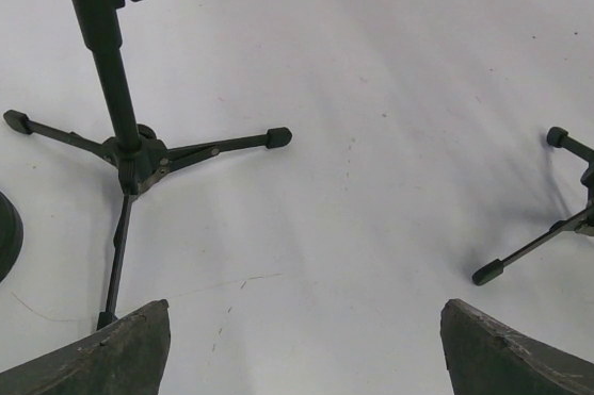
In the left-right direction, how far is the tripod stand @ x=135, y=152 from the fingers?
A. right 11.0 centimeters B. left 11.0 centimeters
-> B
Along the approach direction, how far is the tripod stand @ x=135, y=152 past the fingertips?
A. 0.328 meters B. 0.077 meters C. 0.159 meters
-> C
